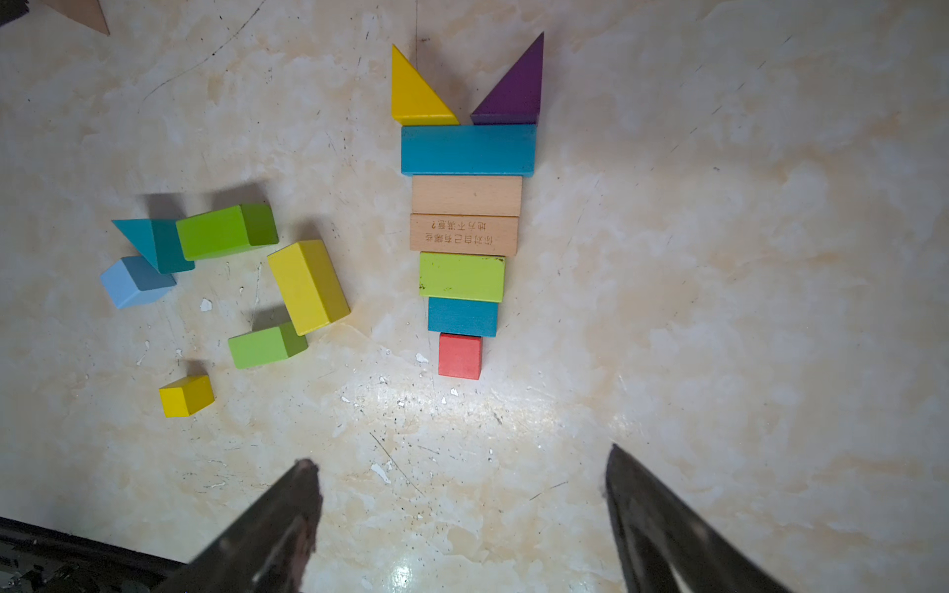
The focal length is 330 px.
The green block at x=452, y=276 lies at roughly 9.2 inches from the camera.
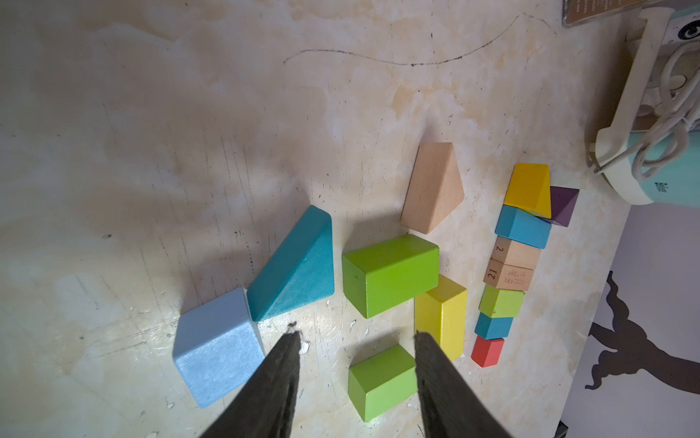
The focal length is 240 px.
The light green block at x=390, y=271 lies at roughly 5.8 inches from the camera.
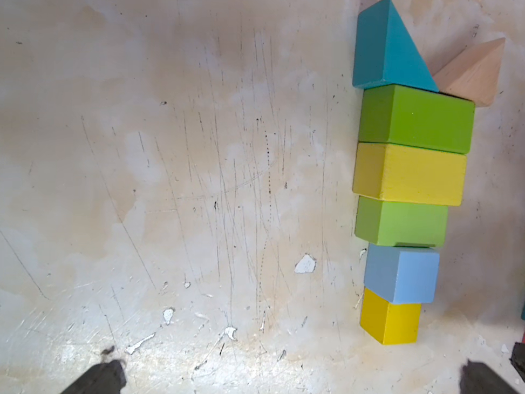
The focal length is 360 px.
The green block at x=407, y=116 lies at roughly 7.8 inches from the camera.
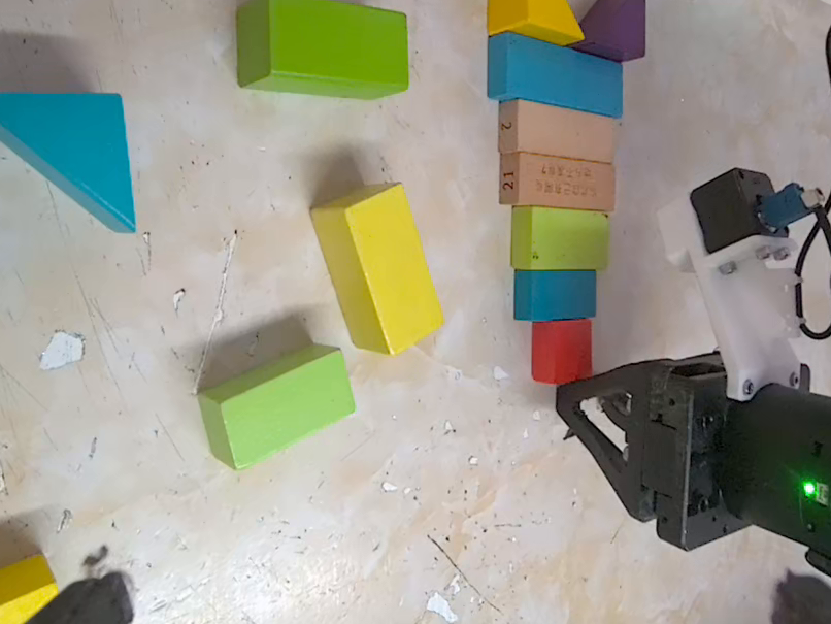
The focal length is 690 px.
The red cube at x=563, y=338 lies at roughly 14.1 inches from the camera.
